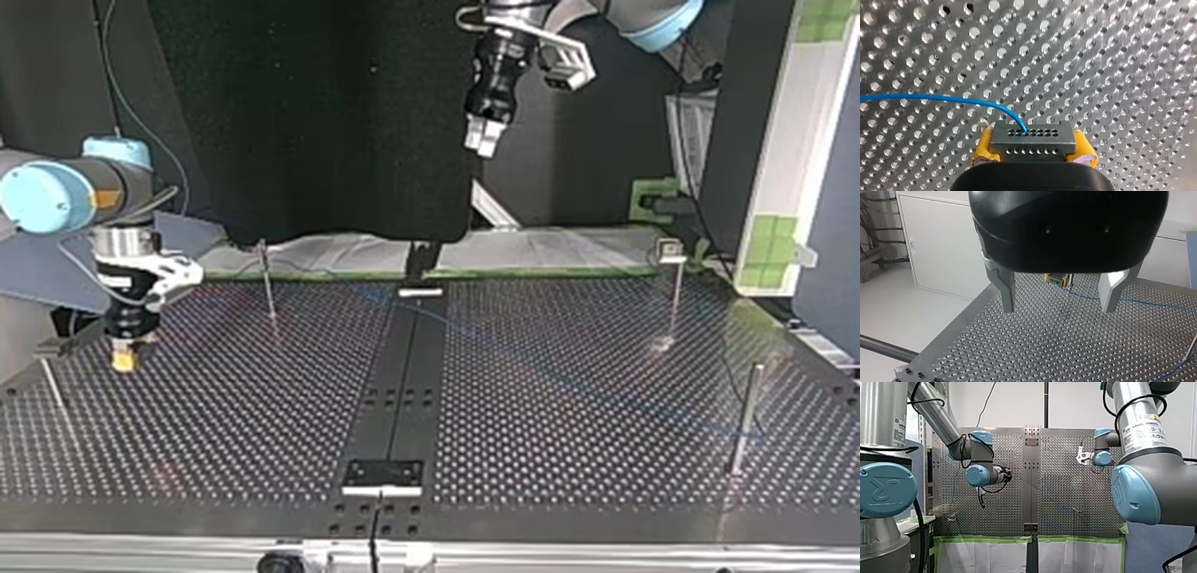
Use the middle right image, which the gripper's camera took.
Measure how far pixel <1174, 351> and pixel <891, 308> are from each other.
(A) 1.80 m
(B) 1.11 m
(A) 1.80 m
If I'm looking through this camera, how far away is pixel <1147, 289>?
(A) 1.34 m
(B) 0.64 m
(C) 0.93 m
(C) 0.93 m
Depth estimate for pixel <950, 298>, please.
(A) 12.80 m
(B) 6.92 m
(C) 3.74 m
(D) 2.03 m
(D) 2.03 m
Identify the one closer to the camera: pixel <891, 308> or pixel <864, 359>.
(A) pixel <864, 359>
(B) pixel <891, 308>
(A) pixel <864, 359>
